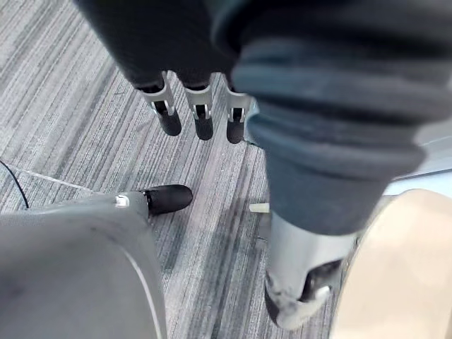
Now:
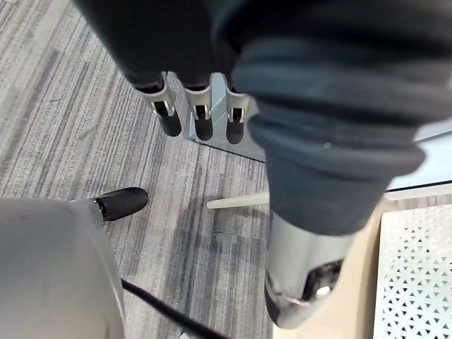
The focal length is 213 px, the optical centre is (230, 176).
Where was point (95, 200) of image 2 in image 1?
[144, 192]
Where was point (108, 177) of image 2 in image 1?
[157, 170]
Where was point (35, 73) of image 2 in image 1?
[104, 67]
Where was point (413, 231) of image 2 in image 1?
out of view
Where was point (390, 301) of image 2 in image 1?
out of view
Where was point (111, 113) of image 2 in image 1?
hidden
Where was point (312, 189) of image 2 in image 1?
on the gripper
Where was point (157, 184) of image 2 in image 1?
[201, 181]
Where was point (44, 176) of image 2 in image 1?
[102, 164]
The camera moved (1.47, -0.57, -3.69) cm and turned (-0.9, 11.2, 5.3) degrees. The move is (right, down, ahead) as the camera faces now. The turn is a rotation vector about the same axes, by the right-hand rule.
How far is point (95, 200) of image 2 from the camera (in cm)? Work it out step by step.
In image 1: (144, 192)
Lens distortion: small
With the camera's turn undone = (144, 192) rotated by (0.9, -11.2, -5.3) degrees = (93, 201)
Parallax in x = 93 - 95 = -2 px, too small to triangulate
Depth ≈ 51.2 cm
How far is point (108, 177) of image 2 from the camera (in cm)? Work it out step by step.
In image 1: (157, 170)
Lens distortion: small
With the camera's turn undone = (157, 170) rotated by (0.9, -11.2, -5.3) degrees = (106, 175)
Parallax in x = 106 - 108 = -2 px, too small to triangulate
Depth ≈ 56.6 cm
